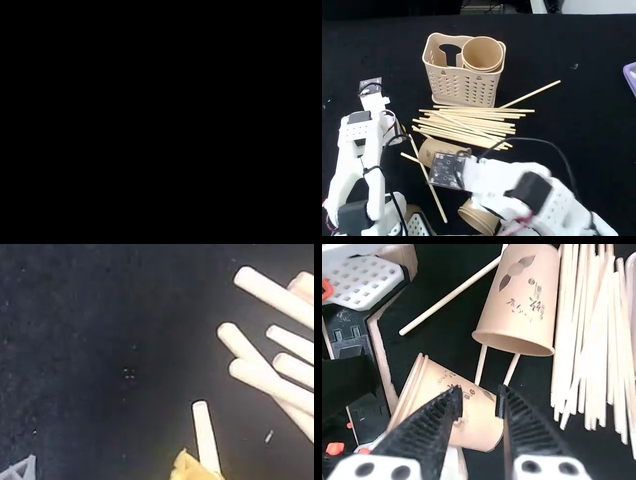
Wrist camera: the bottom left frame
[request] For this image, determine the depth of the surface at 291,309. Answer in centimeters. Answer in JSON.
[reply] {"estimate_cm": 14.2}
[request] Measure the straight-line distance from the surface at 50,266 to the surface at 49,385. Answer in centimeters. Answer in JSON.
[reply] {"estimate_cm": 3.3}
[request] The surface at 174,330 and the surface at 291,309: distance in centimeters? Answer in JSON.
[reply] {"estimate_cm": 3.2}
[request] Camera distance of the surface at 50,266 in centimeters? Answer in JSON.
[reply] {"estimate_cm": 13.1}
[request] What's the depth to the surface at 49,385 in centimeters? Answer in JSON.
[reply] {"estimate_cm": 13.8}
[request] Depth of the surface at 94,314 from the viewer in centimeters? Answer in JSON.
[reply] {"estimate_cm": 13.6}
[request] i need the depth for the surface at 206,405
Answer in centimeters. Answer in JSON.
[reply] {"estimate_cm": 14.7}
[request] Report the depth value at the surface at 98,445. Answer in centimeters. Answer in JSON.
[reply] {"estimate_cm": 14.5}
